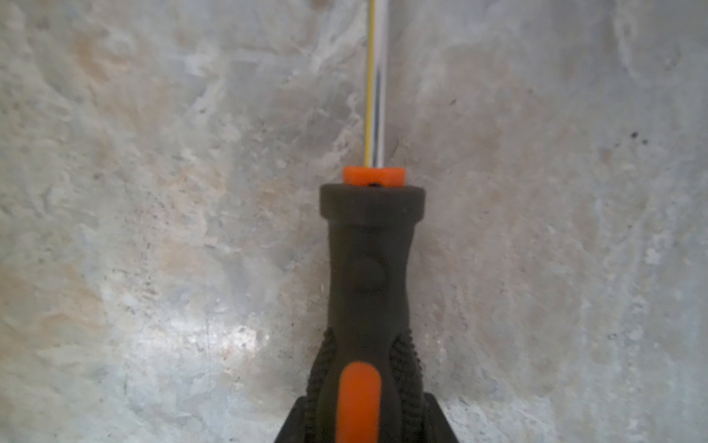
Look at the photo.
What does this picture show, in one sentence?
It shows what looks like a screwdriver with a dark and orange handle against a mottled, stone-like surface.
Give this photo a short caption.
Dark and orange screwdriver on a mottled surface
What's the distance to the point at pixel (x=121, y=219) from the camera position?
89 millimeters
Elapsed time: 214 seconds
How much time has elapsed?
214 seconds
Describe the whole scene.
A tool that looks like a screwdriver, with a dark handle, orange accents and a shiny metal shaft, is seen against a mottled grey and tan surface. The surface looks like stone or tile, and light reflects off it at the lower left. The picture is slightly blurry.
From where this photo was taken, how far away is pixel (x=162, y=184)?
87 millimeters
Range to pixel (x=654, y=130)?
85 millimeters
